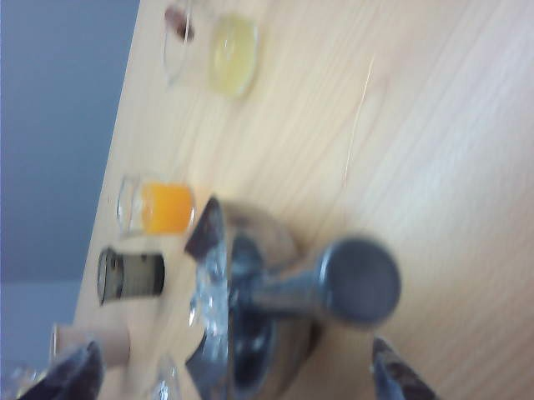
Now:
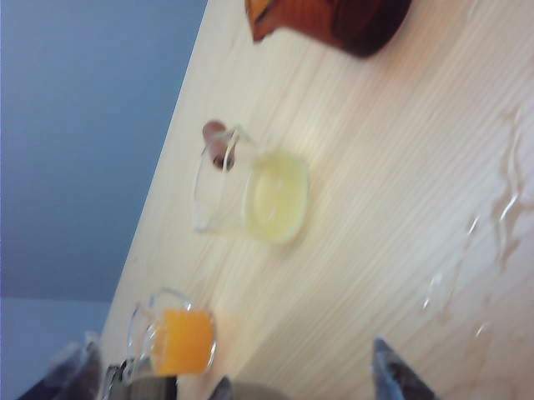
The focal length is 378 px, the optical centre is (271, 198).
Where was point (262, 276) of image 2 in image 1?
[227, 131]
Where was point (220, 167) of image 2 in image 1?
[182, 39]
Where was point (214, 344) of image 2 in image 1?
[193, 209]
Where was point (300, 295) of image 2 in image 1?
[258, 124]
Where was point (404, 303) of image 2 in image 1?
[328, 81]
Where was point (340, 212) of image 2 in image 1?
[283, 46]
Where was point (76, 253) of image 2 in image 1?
[41, 228]
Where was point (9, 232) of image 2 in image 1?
out of view
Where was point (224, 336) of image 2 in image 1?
[201, 197]
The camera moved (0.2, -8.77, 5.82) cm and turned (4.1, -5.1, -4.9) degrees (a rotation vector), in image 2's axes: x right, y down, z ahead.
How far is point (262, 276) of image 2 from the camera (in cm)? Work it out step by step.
Same point in image 1: (227, 131)
Lens distortion: small
Without the rotation = (227, 131) rotated by (-4.1, 5.1, 4.9) degrees = (266, 157)
Parallax in y = 157 - 276 = -119 px
Pixels from centre = 157 - 198 = -41 px
Depth = (focal length * move down - pixels from centre * move ahead) / parallax = (378 * (-8.77) - (-41) * 5.82) / (-119) = (-3315.06 - (-238.62)) / (-119) = -3076.44 / (-119) = 25.9 cm
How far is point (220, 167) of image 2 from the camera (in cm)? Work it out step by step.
Same point in image 1: (182, 39)
Lens distortion: small
Without the rotation = (182, 39) rotated by (-4.1, 5.1, 4.9) degrees = (231, 67)
Parallax in y = 67 - 167 = -100 px
Pixels from centre = 67 - 198 = -131 px
Depth = (focal length * move down - pixels from centre * move ahead) / parallax = (378 * (-8.77) - (-131) * 5.82) / (-100) = (-3315.06 - (-762.42)) / (-100) = -2552.64 / (-100) = 25.5 cm
